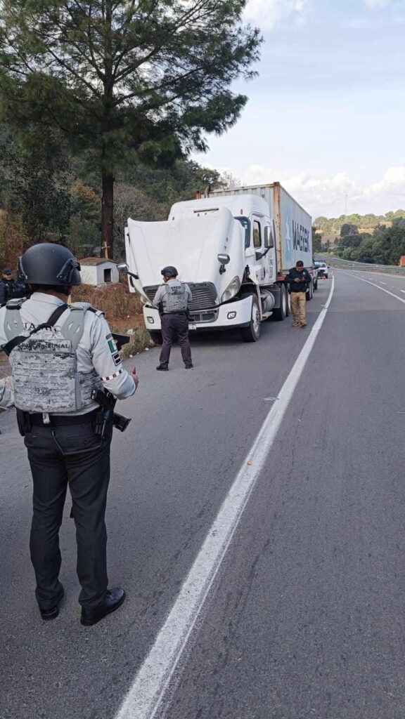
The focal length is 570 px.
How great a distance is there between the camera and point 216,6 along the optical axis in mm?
17922

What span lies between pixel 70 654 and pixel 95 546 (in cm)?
50

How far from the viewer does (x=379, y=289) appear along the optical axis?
103 feet

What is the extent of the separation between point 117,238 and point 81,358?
2831cm

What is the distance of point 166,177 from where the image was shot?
4278 centimetres

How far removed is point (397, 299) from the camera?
77.4ft

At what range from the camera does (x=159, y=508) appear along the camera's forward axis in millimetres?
4289

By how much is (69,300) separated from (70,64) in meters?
17.3

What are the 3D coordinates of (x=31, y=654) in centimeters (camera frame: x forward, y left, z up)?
(273, 82, -141)

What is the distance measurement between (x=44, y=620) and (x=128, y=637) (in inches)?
20.0

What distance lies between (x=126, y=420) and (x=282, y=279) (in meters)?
13.1

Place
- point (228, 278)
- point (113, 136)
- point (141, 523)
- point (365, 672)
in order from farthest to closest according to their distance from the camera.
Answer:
point (113, 136) > point (228, 278) > point (141, 523) > point (365, 672)

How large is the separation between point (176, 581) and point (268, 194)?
1401cm

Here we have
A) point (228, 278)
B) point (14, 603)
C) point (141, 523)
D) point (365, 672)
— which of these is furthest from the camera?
point (228, 278)

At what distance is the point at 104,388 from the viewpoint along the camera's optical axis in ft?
9.54

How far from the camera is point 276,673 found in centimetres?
253

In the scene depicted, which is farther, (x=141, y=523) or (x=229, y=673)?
(x=141, y=523)

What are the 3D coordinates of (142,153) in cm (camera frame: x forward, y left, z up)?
(1841, 194, 667)

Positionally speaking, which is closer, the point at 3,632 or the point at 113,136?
the point at 3,632

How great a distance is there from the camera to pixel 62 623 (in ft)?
9.78

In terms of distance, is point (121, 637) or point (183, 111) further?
point (183, 111)

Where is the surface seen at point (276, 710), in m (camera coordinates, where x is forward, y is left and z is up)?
(2.32, -0.30, -1.44)

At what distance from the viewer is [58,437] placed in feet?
9.13
